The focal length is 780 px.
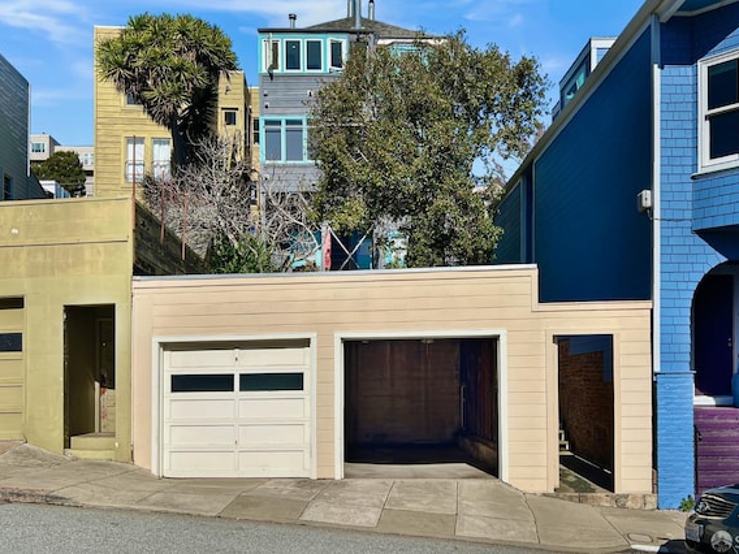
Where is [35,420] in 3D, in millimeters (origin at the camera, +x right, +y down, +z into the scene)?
(-5466, 2355, 12843)

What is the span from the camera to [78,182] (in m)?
52.1

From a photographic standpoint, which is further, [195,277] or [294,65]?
[294,65]

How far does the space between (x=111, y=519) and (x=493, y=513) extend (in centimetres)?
490

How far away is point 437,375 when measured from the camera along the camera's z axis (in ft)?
62.2

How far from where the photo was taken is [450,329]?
12.2 meters

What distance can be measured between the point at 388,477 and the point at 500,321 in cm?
323

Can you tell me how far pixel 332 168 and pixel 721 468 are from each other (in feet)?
37.8

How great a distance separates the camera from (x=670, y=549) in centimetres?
918

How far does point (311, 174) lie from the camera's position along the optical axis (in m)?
24.8

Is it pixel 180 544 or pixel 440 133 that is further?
pixel 440 133

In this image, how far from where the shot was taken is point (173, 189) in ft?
78.9

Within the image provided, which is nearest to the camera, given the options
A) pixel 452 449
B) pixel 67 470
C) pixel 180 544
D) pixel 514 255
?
pixel 180 544

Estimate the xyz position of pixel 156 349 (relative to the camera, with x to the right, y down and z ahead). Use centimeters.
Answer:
(-344, 117, 1265)

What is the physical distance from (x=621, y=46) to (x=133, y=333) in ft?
31.2

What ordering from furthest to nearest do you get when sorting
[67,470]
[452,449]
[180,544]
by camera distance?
[452,449] → [67,470] → [180,544]

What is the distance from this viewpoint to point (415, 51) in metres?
19.5

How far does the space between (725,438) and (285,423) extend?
685 cm

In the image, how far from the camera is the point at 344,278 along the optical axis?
40.7 feet

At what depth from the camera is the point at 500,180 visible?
66.1 feet

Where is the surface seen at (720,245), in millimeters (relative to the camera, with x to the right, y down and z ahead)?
(5283, -481, 11640)

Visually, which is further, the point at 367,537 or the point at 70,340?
the point at 70,340

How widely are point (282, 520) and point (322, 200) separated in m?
11.0
